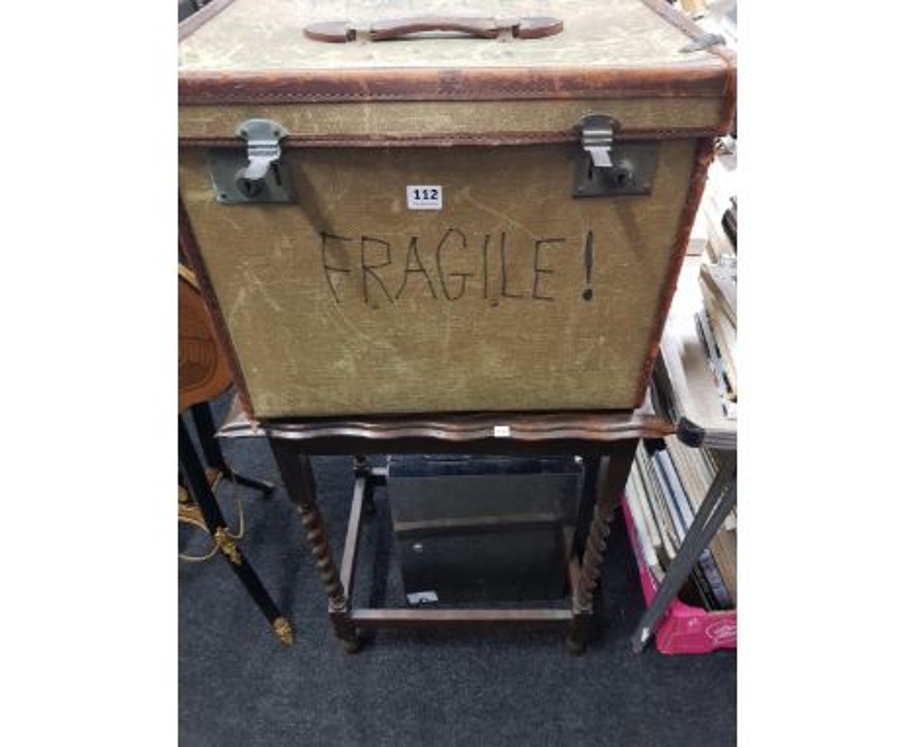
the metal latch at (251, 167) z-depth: 64.2 cm
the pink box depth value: 123.8 cm
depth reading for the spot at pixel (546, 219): 70.1 cm
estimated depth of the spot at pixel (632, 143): 65.8 cm
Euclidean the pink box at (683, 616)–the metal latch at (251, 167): 94.4 cm
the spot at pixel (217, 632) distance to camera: 134.4 cm
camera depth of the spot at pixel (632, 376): 82.4 cm
